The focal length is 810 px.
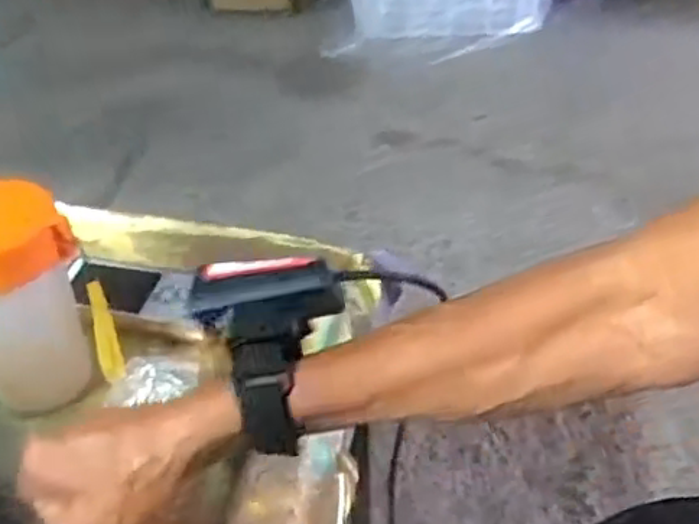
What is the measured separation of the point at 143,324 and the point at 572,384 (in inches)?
11.49

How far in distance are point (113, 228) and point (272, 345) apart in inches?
11.86

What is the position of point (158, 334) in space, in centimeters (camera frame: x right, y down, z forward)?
(-12.6, 4.7, 52.9)

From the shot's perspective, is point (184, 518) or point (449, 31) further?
point (449, 31)

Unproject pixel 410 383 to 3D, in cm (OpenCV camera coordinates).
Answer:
(2.7, 5.3, 35.7)

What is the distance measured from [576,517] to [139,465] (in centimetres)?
81.2

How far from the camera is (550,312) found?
33.9 centimetres

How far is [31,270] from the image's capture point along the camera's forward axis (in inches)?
16.88

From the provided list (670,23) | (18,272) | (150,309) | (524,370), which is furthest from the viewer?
(670,23)

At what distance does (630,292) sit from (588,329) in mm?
23

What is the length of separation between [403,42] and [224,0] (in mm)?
567

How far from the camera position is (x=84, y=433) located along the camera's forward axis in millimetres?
379

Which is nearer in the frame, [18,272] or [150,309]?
[18,272]

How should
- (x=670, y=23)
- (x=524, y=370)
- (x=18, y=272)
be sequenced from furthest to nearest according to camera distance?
(x=670, y=23) → (x=18, y=272) → (x=524, y=370)

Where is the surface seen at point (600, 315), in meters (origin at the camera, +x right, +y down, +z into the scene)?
(0.103, 0.022, 0.336)

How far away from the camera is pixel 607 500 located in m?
1.049

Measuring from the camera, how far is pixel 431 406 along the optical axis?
1.180 feet

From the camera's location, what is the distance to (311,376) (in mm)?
363

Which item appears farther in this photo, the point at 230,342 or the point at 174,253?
the point at 174,253

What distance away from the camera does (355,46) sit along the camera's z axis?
208.6 cm

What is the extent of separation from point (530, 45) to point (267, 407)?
208.6cm

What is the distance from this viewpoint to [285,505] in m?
0.447

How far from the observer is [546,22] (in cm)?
226.8
